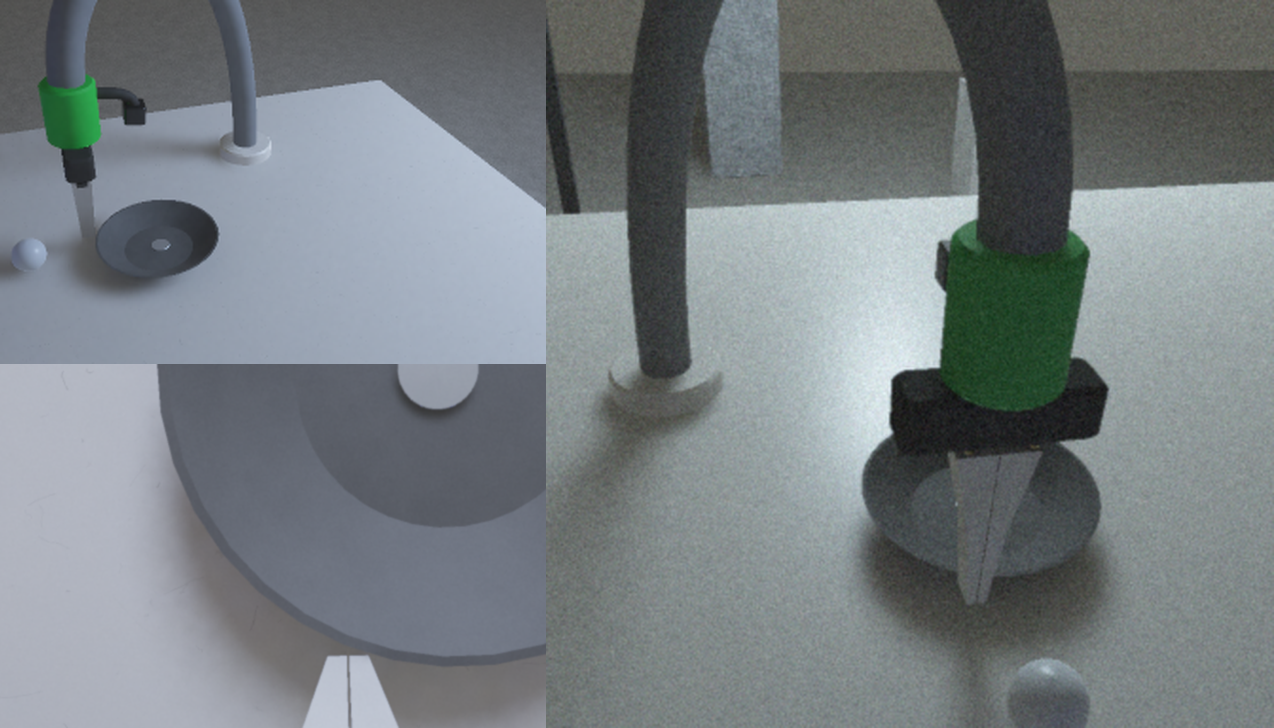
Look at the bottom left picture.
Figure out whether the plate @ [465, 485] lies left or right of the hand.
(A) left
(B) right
B
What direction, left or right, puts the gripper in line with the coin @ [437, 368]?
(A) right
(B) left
A
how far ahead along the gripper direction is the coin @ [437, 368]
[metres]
0.013 m
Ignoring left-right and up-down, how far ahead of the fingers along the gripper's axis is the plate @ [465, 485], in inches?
0.6 in
